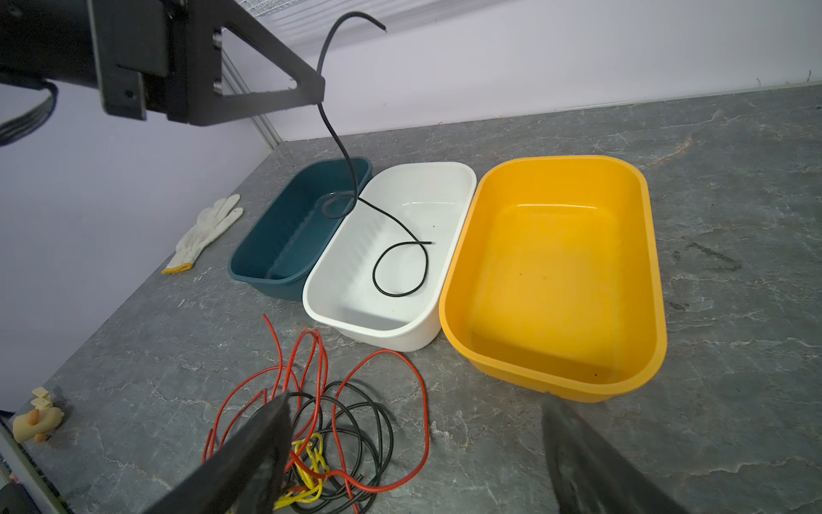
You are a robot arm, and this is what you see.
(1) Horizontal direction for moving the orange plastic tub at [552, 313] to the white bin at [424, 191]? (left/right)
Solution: left
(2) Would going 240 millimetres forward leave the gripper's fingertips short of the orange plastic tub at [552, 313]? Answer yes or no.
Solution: no
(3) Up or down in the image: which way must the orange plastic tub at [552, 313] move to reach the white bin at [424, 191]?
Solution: up
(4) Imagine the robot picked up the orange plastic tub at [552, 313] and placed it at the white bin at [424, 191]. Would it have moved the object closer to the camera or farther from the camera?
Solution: farther
